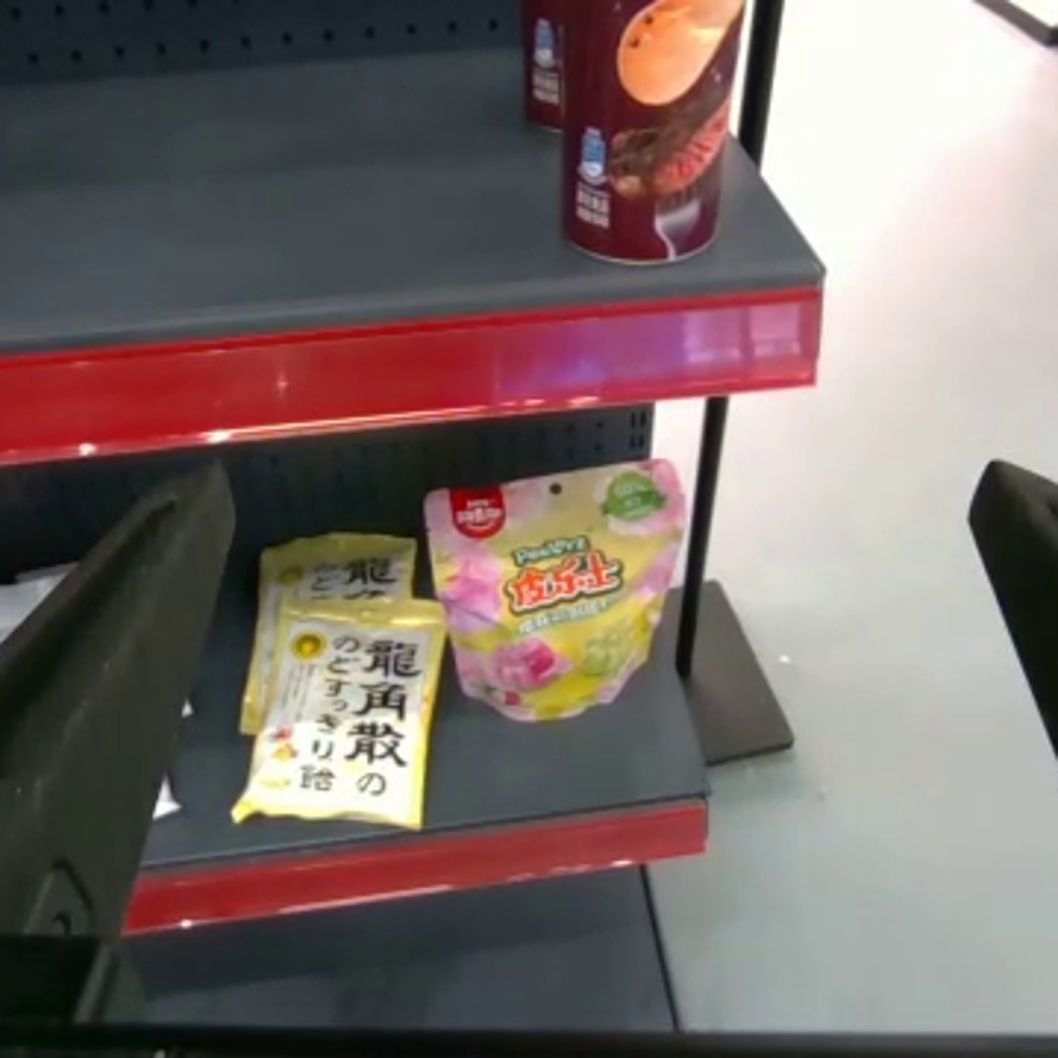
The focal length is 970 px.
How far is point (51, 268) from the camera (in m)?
0.40
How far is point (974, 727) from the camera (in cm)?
139.4
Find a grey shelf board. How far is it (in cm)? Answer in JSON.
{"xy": [268, 201], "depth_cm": 44.5}
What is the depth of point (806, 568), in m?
1.58
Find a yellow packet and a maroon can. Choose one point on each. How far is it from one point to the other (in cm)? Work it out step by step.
Yellow packet: at (339, 750), depth ~ 70.5 cm
Maroon can: at (653, 48), depth ~ 33.4 cm
Offset across the image ~ 37.1 cm
Depth offset = 70.5 - 33.4 = 37.1 cm
Total distance = sqrt(offset across the image**2 + depth offset**2) = sqrt(37.1**2 + 37.1**2) = 52.5 cm
